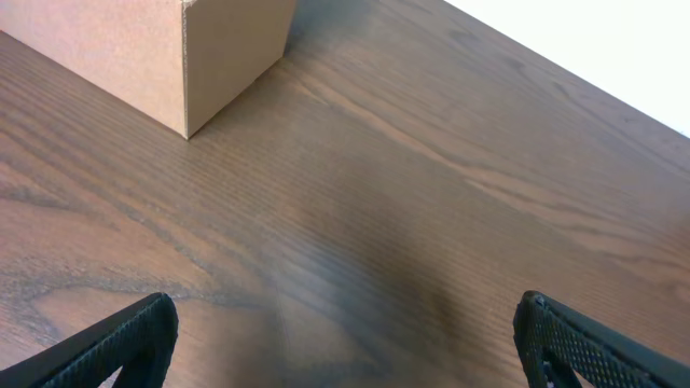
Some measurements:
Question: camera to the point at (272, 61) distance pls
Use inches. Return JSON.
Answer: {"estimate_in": 12.2}

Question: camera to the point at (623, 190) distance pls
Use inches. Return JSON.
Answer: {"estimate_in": 15.4}

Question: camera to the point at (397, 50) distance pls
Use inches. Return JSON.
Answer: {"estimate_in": 15.7}

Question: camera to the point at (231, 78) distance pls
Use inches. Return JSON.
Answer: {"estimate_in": 10.0}

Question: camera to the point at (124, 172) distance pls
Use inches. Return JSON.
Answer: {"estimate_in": 8.5}

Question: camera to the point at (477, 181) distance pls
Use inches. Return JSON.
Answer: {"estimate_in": 12.5}

